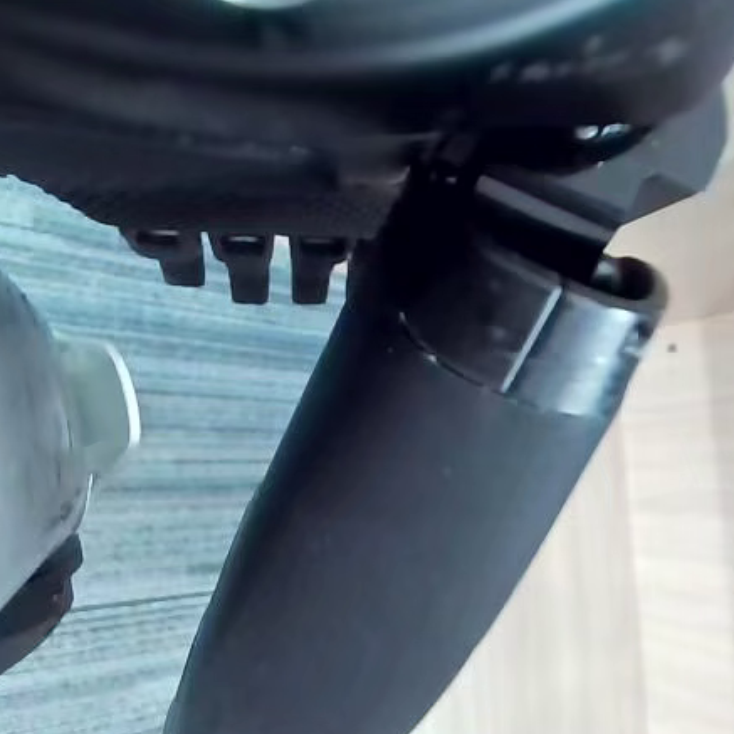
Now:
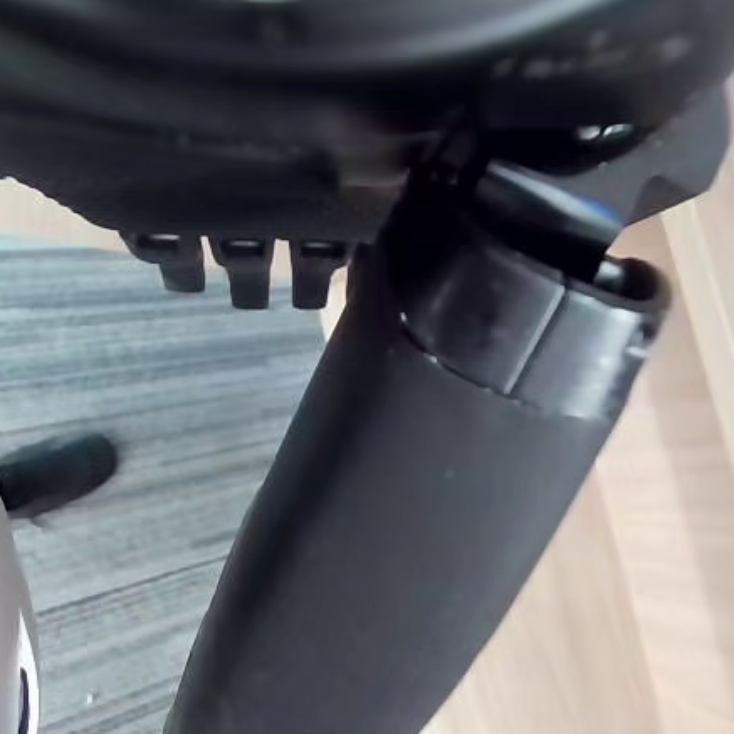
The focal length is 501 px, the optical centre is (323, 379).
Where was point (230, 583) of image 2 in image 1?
on the gripper
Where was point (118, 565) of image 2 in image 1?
[96, 576]
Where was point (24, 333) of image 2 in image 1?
[53, 267]
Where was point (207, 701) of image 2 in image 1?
on the gripper
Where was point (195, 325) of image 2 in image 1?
[249, 309]
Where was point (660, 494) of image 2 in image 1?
[710, 615]
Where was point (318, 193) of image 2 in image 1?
on the gripper
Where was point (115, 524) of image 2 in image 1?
[104, 524]
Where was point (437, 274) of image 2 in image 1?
on the gripper
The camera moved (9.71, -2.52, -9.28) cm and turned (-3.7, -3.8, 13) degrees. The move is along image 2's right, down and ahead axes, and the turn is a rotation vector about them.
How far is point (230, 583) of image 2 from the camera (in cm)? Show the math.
Same point in image 1: it moves with the camera, so can't triangulate
Depth by eye ~ 6.7 cm
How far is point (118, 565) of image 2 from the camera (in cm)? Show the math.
Same point in image 1: (96, 576)
Lens distortion: small
With the camera's turn undone = (96, 576) rotated by (3.7, 3.8, -13) degrees = (183, 575)
Disparity in x = 183 - 118 = 65 px
Pixels from centre = 183 - 323 = -140 px
Depth = (focal length * move right - pixels from centre * move ahead) / disparity = (501 * 9.71 - (-140) * (-9.28)) / 65 = (4864.71 - 1299.2) / 65 = 3565.51 / 65 = 54.9 cm
